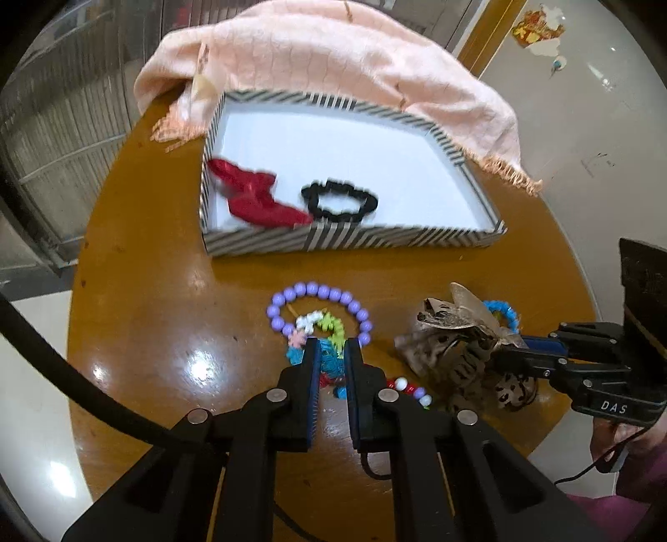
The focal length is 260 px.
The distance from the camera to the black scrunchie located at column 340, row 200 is two hundred forty-seven millimetres.
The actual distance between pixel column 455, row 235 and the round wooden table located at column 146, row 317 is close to two hundred eighty-nine millimetres.
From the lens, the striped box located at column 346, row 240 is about two hundred seven millimetres away.
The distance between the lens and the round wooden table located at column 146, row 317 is one hundred fifty-three millimetres.
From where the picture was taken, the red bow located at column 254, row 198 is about one hundred sixty-nine millimetres away.
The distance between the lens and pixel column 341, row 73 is three hundred six millimetres.
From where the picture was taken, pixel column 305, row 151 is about two hundred sixty-seven millimetres away.
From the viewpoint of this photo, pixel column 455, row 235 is two hundred forty-one millimetres away.
